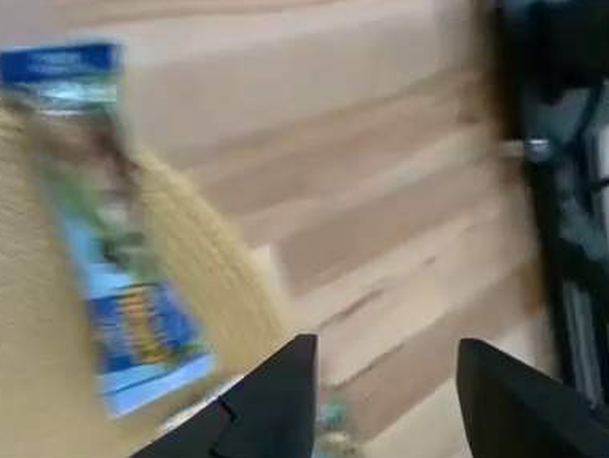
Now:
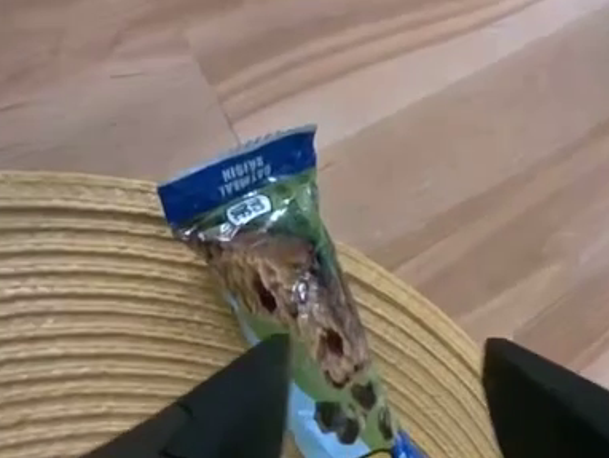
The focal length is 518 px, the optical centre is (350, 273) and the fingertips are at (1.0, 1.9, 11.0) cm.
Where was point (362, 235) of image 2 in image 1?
[161, 138]
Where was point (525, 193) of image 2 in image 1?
[298, 139]
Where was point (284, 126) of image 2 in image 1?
[106, 41]
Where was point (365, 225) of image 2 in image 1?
[165, 132]
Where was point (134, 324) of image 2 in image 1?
out of view
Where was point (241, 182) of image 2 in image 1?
[60, 68]
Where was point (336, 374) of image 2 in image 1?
[114, 216]
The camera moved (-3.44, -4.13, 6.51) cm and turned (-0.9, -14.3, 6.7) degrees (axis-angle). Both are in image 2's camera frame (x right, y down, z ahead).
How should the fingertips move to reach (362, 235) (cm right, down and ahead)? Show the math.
Same point in image 1: (161, 138)
Lens distortion: small
With the camera's turn undone = (161, 138) rotated by (0.9, 14.3, -6.7) degrees = (283, 152)
Disparity in y = 152 - 235 = -83 px
Pixels from centre = 152 - 273 = -121 px
Depth = (focal length * move down - pixels from centre * move ahead) / disparity = (518 * (-4.13) - (-121) * 6.51) / (-83) = (-2139.34 - (-787.71)) / (-83) = -1351.63 / (-83) = 16.3 cm
Right of the camera = (x - centre x) * depth / focal length = (362 - 350) * 16.3 / 518 = 0.4 cm
Down from the camera = (y - centre y) * depth / focal length = (235 - 273) * 16.3 / 518 = -1.2 cm
From the fingertips = (right, down, depth) - fingertips = (0.4, -1.2, 16.3) - (1.0, 1.9, 11.0) = (-0.6, -3.1, 5.3) cm
Is that point where the fingertips would close? no
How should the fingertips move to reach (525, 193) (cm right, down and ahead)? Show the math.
Same point in image 1: (298, 139)
Lens distortion: small
With the camera's turn undone = (298, 139) rotated by (0.9, 14.3, -6.7) degrees = (412, 129)
Disparity in x = 412 - 525 = -113 px
Pixels from centre = 412 - 350 = 62 px
Depth = (focal length * move right - pixels from centre * move ahead) / disparity = (518 * (-3.44) - 62 * 6.51) / (-113) = (-1781.92 - 403.62) / (-113) = -2185.54 / (-113) = 19.3 cm
Right of the camera = (x - centre x) * depth / focal length = (525 - 350) * 19.3 / 518 = 6.5 cm
Down from the camera = (y - centre y) * depth / focal length = (193 - 273) * 19.3 / 518 = -3.0 cm
From the fingertips = (right, down, depth) - fingertips = (6.5, -3.0, 19.3) - (1.0, 1.9, 11.0) = (5.5, -4.9, 8.3) cm
Is that point where the fingertips would close? no
